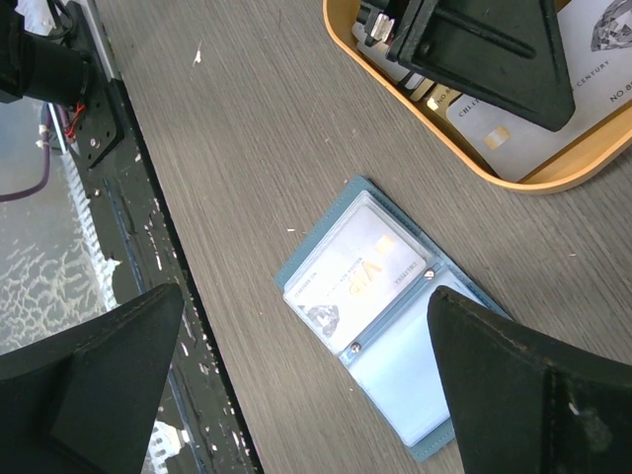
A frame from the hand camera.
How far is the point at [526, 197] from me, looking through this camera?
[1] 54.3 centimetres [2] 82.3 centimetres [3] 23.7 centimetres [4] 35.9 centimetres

[3] 23.7 centimetres

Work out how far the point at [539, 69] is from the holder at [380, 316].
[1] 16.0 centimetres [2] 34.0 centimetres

[1] 16.0 centimetres

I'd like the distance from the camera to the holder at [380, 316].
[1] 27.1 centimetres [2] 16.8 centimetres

[1] 27.1 centimetres

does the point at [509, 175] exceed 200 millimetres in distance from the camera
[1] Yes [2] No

[1] Yes

